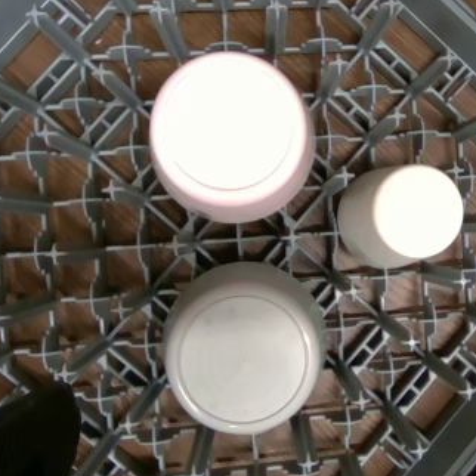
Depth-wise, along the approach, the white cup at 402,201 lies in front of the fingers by 7.9 inches.
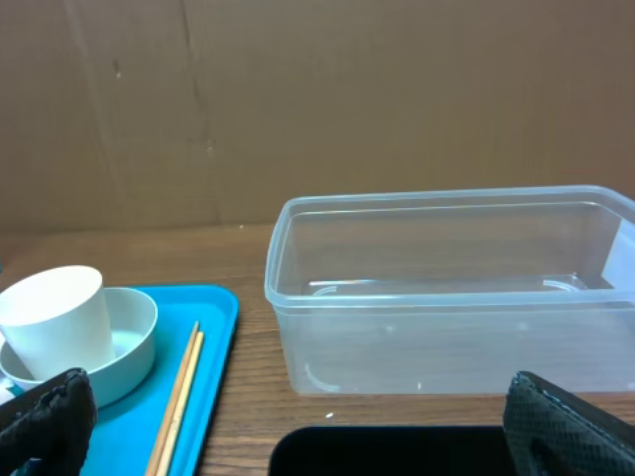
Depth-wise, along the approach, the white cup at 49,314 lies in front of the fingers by 7.7 inches.
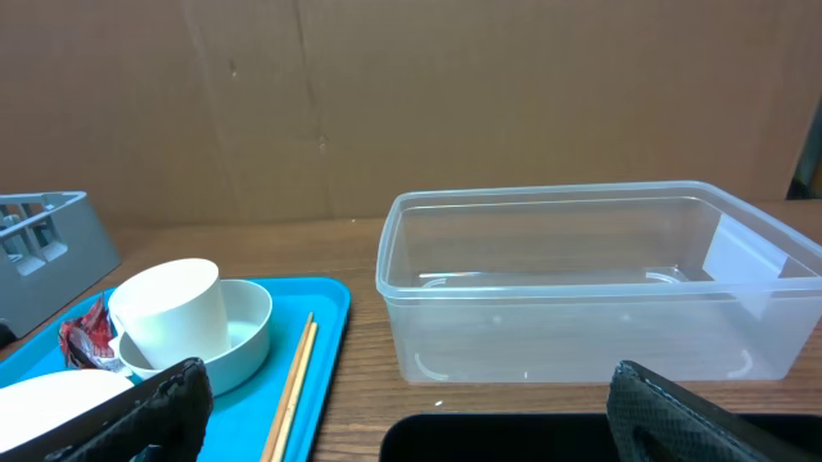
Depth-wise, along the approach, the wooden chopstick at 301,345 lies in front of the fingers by 8.9 inches.
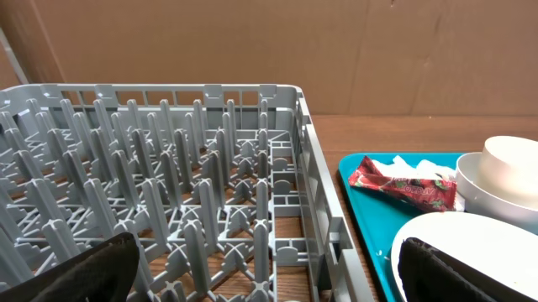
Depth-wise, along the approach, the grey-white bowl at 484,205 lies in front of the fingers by 7.0 inches.
